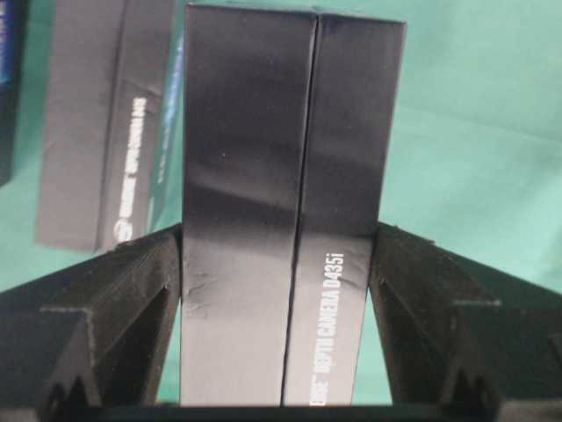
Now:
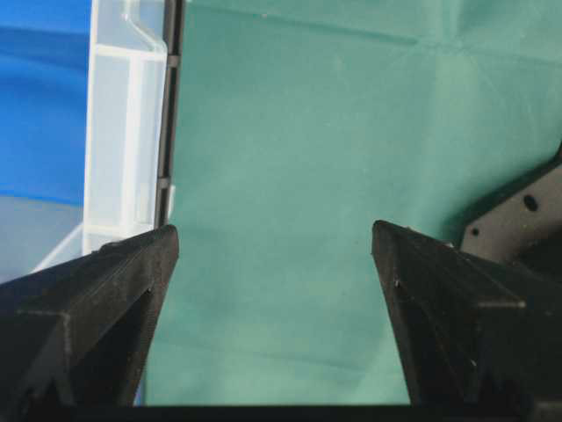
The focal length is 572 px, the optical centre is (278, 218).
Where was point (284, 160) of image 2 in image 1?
out of view
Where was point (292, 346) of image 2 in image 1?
[500, 109]
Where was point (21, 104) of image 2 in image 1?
out of view
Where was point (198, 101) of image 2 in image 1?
out of view
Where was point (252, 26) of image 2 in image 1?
out of view
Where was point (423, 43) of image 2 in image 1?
out of view
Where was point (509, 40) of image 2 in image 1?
out of view
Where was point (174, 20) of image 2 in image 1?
out of view
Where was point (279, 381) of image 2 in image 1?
[477, 155]
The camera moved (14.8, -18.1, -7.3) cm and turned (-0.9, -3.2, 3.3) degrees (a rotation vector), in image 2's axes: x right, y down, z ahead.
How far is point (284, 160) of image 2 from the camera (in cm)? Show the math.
Match in image 1: out of view, so can't triangulate
Estimated depth ≈ 38.7 cm
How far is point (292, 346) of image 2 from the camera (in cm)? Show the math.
Match in image 1: (500, 109)
Lens distortion: small
Corrected for the turn = (500, 109) rotated by (0.9, 3.2, -3.3) degrees = (531, 83)
Shift in y = 83 - 346 = -263 px
Pixels from centre = 83 - 218 = -135 px
Depth = (focal length · move down - pixels from centre · move ahead) / shift = (572 · (-18.1) - (-135) · (-7.3)) / (-263) = (-10353.2 - 985.5) / (-263) = -11338.7 / (-263) = 43.1 cm
